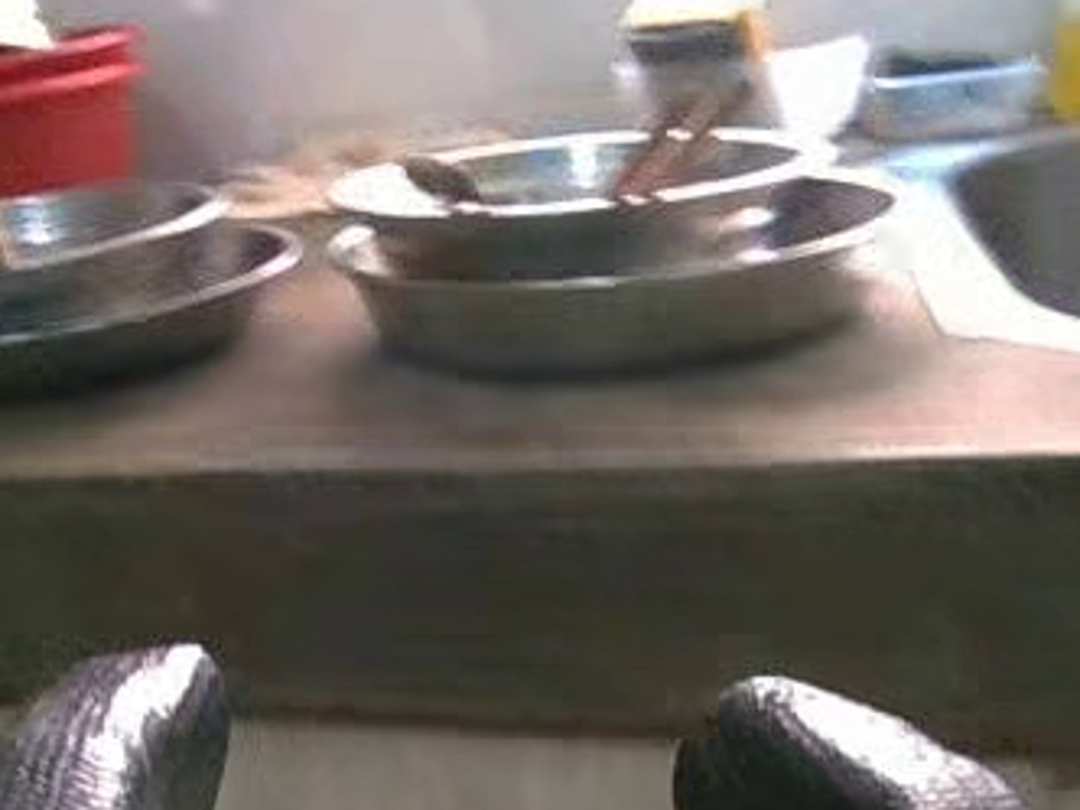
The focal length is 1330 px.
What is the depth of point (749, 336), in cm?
38.5
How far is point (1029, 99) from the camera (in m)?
0.70
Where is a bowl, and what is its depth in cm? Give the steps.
Position in the image: (544, 222)
Edge pixels: (373, 230), (799, 177)
Apparent size = √((799 - 373)² + (230 - 177)²) = 429 px
True size ≈ 12.5 cm
Depth = focal length · true size / apparent size = 1330 · 12.5 / 429 = 38.8 cm
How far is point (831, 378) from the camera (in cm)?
36.1
